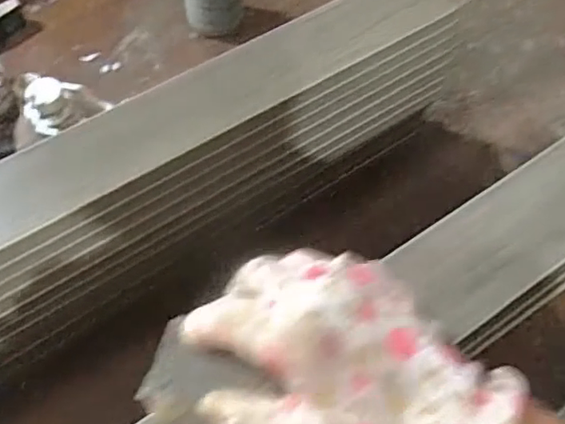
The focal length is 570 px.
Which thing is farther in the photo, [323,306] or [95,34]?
[95,34]

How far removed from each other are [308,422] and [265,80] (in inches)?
9.93

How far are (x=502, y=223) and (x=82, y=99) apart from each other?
37.3 cm

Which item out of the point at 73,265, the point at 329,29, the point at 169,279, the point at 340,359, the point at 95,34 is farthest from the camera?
the point at 95,34

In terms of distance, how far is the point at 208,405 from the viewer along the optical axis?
0.27 m

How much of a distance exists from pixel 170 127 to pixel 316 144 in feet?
0.42

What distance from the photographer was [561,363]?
20.43 inches

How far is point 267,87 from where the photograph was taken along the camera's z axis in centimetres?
40.9

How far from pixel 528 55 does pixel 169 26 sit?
0.44 meters

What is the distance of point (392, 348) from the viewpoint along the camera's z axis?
9.00 inches

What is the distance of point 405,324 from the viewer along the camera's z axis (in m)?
0.24

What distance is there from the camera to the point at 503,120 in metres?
0.67

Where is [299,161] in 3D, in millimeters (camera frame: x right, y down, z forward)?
(13, -42, 470)

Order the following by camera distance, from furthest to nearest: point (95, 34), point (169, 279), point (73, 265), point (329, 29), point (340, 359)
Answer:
point (95, 34), point (169, 279), point (329, 29), point (73, 265), point (340, 359)

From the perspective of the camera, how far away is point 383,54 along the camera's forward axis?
43.8 centimetres

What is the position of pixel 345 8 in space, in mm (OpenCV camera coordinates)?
(49, -160, 449)

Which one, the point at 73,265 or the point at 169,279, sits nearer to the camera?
the point at 73,265

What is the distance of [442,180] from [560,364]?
0.675 feet

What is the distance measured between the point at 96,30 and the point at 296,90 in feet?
1.28

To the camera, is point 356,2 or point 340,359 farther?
point 356,2

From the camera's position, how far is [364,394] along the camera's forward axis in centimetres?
21.9

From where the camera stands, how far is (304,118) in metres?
0.44

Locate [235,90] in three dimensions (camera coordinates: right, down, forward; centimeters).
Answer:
(-3.4, -8.7, 40.6)
